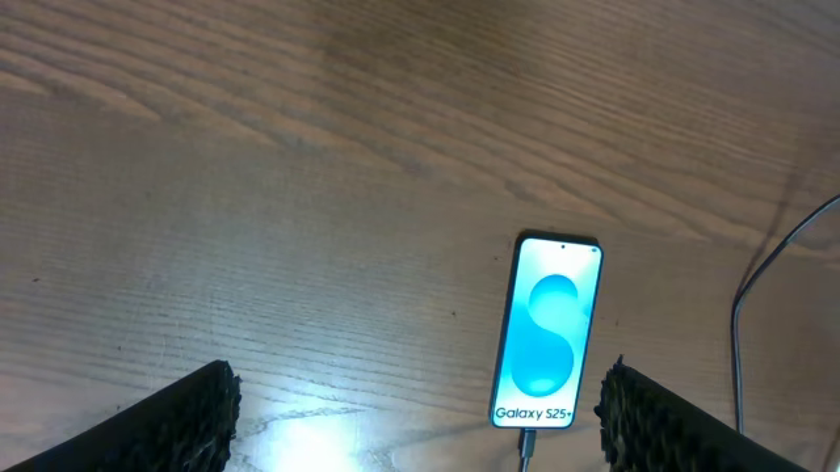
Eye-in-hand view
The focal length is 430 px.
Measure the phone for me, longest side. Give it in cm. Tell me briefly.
I'd guess 16.0 cm.

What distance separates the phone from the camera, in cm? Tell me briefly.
Roughly 33.6 cm from the viewpoint.

